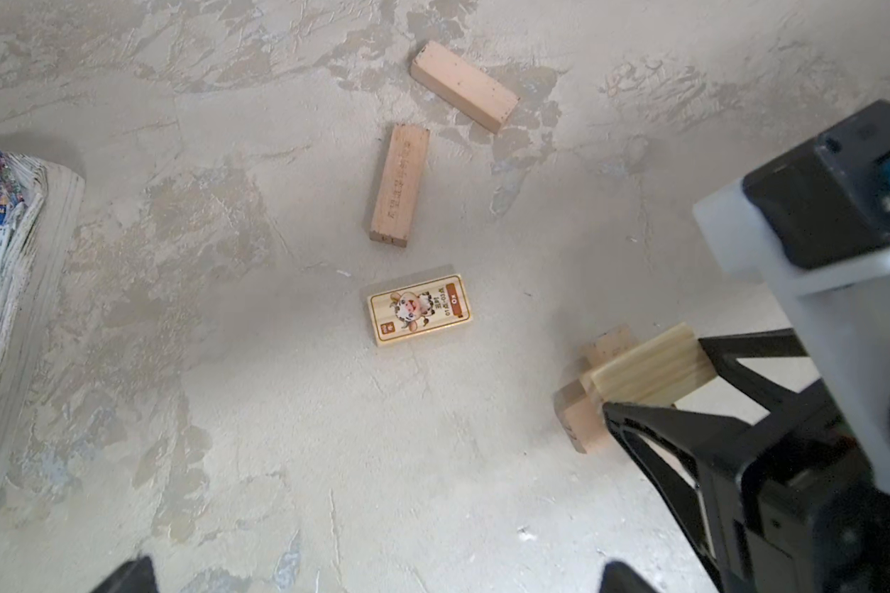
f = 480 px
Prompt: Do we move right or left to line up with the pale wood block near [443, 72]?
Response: right

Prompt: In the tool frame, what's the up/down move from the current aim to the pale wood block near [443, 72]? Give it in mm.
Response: up 53 mm

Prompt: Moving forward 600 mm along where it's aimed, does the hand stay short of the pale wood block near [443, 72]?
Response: no

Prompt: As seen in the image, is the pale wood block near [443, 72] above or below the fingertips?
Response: above

